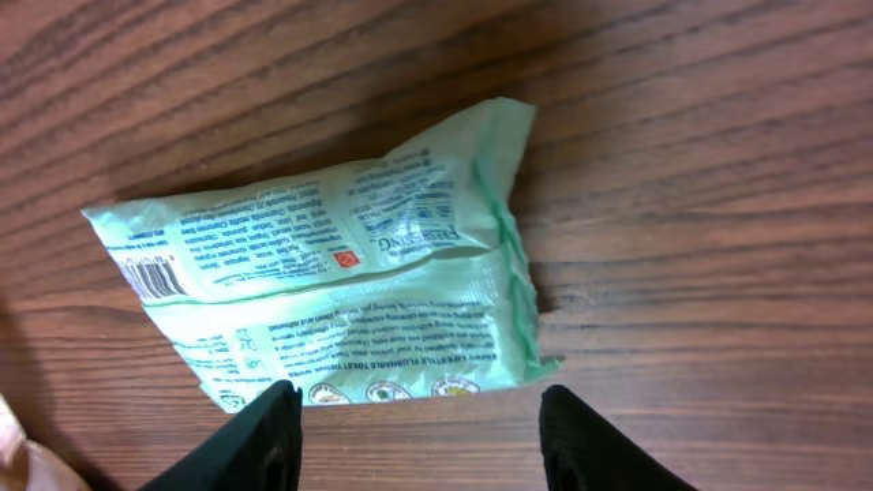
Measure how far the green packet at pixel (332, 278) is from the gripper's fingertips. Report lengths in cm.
About 4cm.
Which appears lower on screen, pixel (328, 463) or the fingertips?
Pixel (328, 463).
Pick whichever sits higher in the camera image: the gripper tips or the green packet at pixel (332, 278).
The green packet at pixel (332, 278).
